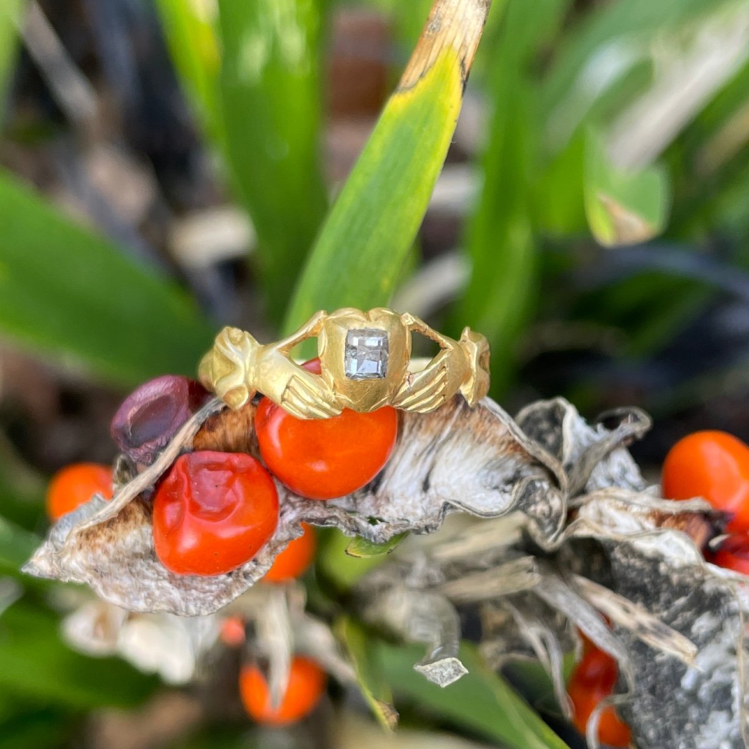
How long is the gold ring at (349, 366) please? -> 1.9 cm
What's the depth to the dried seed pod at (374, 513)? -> 7.9 cm
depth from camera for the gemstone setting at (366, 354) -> 6.9 cm
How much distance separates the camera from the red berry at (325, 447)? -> 7.4 cm
